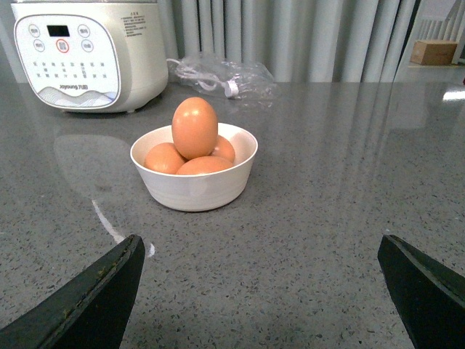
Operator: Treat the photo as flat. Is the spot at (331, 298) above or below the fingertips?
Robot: Below.
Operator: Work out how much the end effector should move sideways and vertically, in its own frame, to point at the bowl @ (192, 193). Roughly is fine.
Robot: Left by 4 cm, down by 6 cm.
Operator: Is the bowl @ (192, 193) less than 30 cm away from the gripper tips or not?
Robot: Yes.
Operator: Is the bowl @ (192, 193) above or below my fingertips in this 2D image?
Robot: Above.
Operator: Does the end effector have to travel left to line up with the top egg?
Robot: Yes.
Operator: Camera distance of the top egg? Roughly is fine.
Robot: 25 cm.
